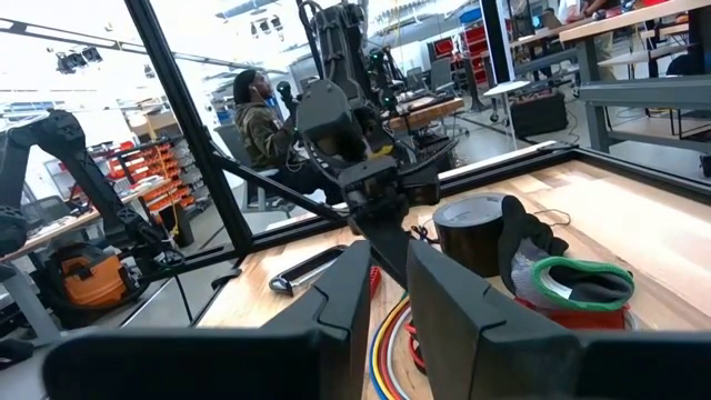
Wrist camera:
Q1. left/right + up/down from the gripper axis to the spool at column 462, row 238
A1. Right by 4.7 inches, down by 5.6 inches.

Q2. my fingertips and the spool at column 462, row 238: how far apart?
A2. 13.6 inches.

